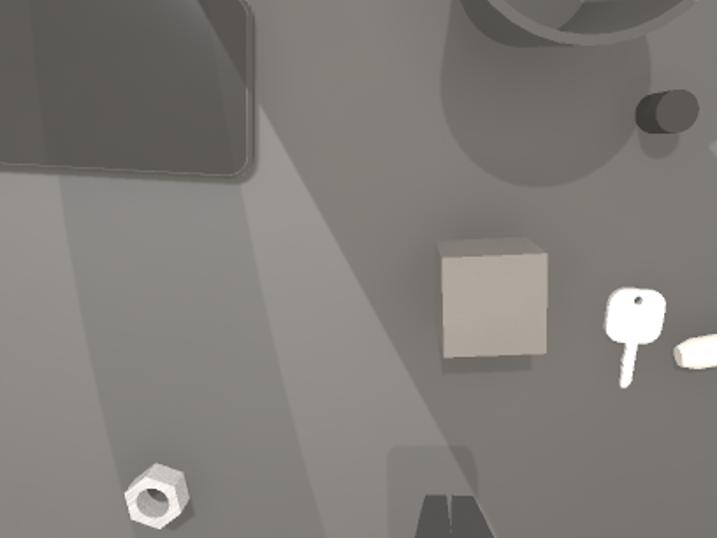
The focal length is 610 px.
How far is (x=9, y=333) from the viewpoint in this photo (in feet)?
1.00

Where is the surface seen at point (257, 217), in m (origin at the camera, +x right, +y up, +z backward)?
(-0.046, 0.024, -0.285)

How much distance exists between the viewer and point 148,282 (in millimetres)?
295

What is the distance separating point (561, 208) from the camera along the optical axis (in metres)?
0.28

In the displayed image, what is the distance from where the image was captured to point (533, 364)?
29.3 centimetres

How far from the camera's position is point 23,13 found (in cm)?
26.4

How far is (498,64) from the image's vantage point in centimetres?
26.5

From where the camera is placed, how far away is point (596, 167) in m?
0.27

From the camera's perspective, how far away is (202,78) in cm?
26.6

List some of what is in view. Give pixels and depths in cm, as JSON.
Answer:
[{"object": "phone", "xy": [67, 74], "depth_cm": 26.9}, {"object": "nut", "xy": [153, 507], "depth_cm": 31.4}, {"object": "cap", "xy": [666, 111], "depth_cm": 24.4}, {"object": "cube", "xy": [491, 296], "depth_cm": 24.4}, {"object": "key", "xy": [633, 322], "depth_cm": 28.2}]

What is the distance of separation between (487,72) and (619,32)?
98mm

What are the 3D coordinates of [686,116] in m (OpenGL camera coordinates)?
(0.133, 0.061, -0.244)
